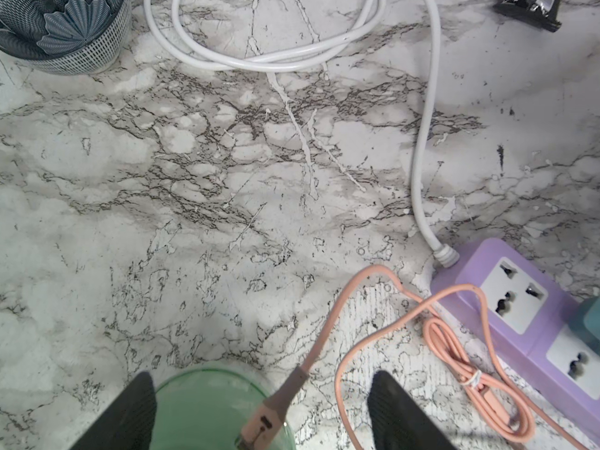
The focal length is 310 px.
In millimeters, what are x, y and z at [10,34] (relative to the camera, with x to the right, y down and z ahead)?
(-226, -140, 207)

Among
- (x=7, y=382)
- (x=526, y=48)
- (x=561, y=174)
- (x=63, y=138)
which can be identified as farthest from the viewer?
(x=526, y=48)

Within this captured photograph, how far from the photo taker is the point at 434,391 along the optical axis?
232 millimetres

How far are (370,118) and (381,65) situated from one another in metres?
0.049

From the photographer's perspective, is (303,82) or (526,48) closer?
(303,82)

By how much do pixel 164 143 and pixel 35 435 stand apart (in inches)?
8.56

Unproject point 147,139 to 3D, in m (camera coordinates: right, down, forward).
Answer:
(-0.129, -0.068, 0.243)

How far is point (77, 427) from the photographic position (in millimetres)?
200

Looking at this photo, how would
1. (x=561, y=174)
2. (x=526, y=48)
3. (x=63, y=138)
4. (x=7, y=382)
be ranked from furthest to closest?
(x=526, y=48)
(x=561, y=174)
(x=63, y=138)
(x=7, y=382)

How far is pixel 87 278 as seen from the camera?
218 mm

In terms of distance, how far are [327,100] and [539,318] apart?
0.661ft

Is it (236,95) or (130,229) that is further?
(236,95)

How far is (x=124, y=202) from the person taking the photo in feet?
0.761

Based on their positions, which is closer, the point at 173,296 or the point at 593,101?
the point at 173,296

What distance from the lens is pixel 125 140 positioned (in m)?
0.242

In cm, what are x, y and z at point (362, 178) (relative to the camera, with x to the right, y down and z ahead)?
(4.8, -3.5, 25.5)

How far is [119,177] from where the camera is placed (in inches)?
9.25

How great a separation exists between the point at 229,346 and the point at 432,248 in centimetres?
16.4

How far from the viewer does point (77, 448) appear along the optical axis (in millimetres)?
60

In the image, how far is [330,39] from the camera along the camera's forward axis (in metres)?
0.266

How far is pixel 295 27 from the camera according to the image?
0.912 ft

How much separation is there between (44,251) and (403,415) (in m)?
0.264

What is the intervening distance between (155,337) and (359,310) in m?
0.149
